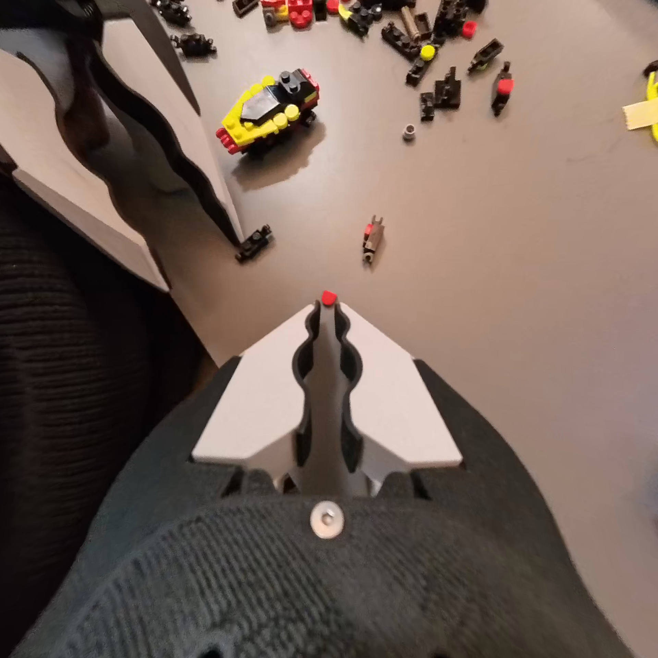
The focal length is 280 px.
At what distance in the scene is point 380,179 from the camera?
6.71 inches

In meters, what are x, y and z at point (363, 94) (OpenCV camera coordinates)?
(0.022, -0.151, 0.177)

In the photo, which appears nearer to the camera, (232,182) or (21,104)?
(21,104)

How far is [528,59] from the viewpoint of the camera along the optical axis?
172 millimetres

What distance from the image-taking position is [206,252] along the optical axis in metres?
0.173

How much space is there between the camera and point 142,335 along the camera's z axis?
164 millimetres

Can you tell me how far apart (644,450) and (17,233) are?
321 mm

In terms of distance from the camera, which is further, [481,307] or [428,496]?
[481,307]

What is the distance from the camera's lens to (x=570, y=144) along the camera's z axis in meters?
0.164

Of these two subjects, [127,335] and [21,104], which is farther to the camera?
[127,335]

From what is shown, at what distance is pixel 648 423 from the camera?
0.471ft

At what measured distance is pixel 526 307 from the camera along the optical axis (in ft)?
0.510

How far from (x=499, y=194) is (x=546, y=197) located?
0.087 feet

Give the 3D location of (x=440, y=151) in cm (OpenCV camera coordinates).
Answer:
(6.8, -10.9, 17.0)

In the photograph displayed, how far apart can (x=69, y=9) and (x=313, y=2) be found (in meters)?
0.147

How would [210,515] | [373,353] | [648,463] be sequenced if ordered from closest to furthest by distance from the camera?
[210,515]
[373,353]
[648,463]

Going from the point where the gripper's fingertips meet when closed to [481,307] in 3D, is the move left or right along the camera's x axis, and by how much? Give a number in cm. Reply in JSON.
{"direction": "right", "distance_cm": 8.7}

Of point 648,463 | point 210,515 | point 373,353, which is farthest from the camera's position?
point 648,463

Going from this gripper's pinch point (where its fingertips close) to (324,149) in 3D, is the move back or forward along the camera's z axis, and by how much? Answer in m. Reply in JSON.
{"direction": "forward", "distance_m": 0.023}

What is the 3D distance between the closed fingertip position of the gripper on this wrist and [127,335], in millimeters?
115

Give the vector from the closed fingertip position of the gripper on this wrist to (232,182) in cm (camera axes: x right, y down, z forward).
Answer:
(-6.2, -8.0, 2.4)

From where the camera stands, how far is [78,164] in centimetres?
11.1

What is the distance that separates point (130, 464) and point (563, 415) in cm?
19.1

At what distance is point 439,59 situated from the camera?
0.176 meters

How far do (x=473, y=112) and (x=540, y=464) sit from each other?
0.682 ft

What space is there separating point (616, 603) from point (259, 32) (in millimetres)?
389

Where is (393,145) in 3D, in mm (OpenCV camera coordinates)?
(41, -114, 172)
